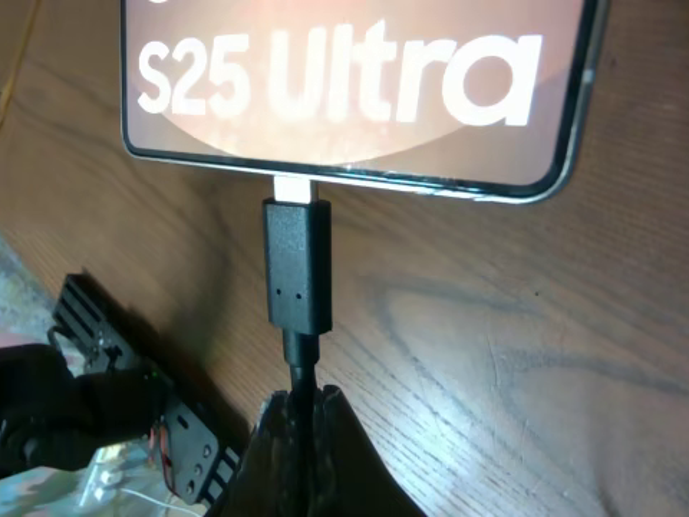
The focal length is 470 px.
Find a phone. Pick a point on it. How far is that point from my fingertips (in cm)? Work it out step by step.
Where the fingertips would meet: at (291, 427), depth: about 9.5 cm
Phone: at (414, 95), depth: about 6.5 cm
Forward = object depth - fingertip depth = 6.5 - 9.5 = -3.0 cm
Right of the fingertips: about 1.7 cm
Down from the fingertips: about -5.8 cm
Straight-line distance = sqrt(forward^2 + right^2 + down^2) = sqrt((-3.0)^2 + 1.7^2 + (-5.8)^2) = 6.7 cm
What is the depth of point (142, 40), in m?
0.081
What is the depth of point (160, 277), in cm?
47.3
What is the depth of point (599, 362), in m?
0.250
